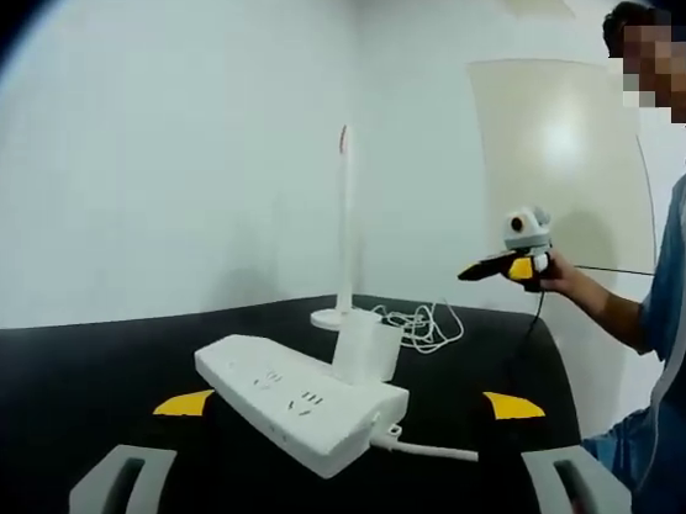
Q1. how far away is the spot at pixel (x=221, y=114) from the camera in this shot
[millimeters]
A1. 554

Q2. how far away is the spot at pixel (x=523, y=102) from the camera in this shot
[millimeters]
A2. 583

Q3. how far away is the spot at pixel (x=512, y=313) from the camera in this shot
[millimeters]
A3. 591

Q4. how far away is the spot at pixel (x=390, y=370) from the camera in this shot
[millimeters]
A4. 211

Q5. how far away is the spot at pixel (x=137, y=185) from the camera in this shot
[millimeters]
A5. 409

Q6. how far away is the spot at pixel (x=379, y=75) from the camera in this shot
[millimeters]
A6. 922

